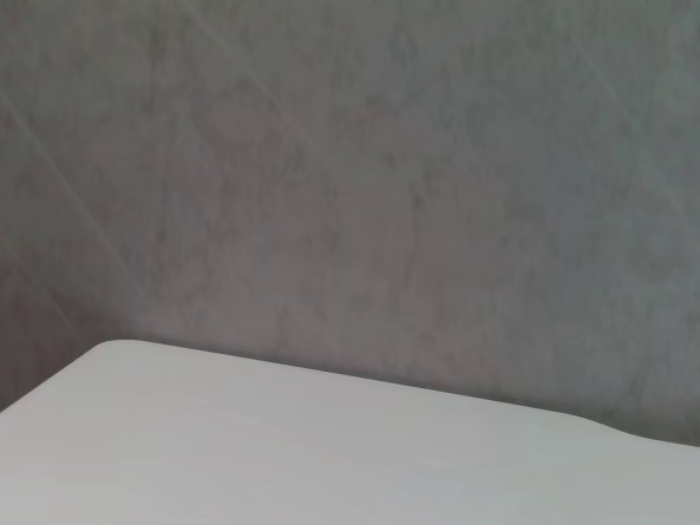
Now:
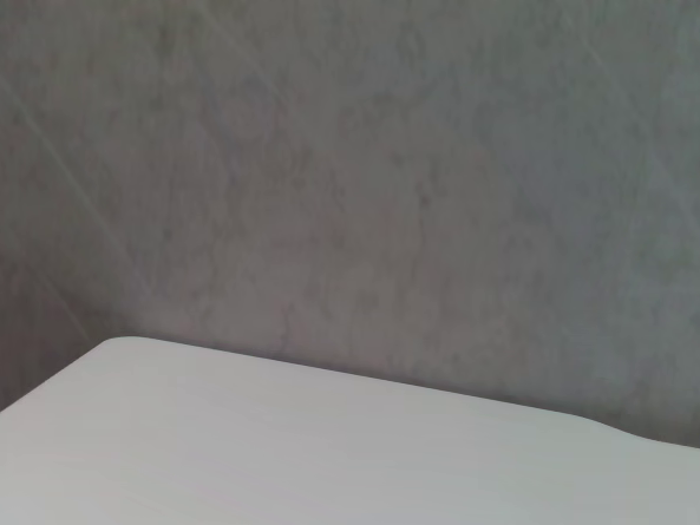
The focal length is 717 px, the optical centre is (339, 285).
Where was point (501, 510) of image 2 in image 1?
[495, 511]
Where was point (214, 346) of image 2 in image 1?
[208, 348]
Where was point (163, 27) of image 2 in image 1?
[154, 30]
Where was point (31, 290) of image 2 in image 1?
[24, 294]
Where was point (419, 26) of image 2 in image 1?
[411, 27]
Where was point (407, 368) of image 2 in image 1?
[402, 369]
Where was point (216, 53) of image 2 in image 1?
[208, 55]
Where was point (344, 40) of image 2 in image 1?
[336, 42]
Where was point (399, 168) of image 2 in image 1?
[392, 169]
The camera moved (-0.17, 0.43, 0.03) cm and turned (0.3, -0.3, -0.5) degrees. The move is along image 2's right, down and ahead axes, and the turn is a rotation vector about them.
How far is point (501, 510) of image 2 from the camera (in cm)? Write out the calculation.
Same point in image 1: (495, 511)
Lens distortion: small
Corrected for the turn = (495, 511) rotated by (-0.3, 0.3, 0.5) degrees = (497, 517)
Shift in y = 517 - 510 = 7 px, too small to triangulate
Depth by eye ≈ 40.2 cm
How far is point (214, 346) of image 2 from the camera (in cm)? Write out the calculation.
Same point in image 1: (208, 348)
Lens distortion: small
Corrected for the turn = (208, 348) rotated by (-0.3, 0.3, 0.5) degrees = (211, 351)
Shift in y = 351 - 346 = 5 px, too small to triangulate
Depth by eye ≈ 57.4 cm
